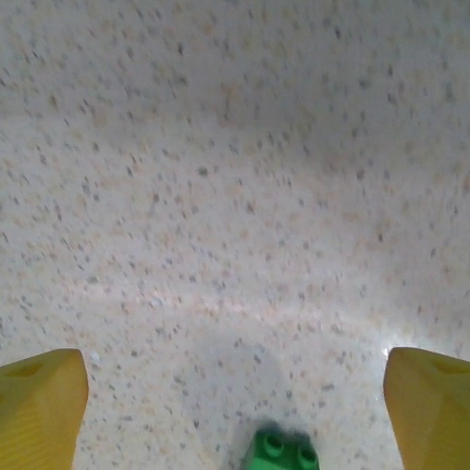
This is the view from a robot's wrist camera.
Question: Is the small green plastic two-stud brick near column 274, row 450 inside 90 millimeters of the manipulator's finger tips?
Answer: Nope

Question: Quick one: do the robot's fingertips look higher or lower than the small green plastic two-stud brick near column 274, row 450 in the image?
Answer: Higher

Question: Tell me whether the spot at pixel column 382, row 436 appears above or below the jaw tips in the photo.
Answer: Below

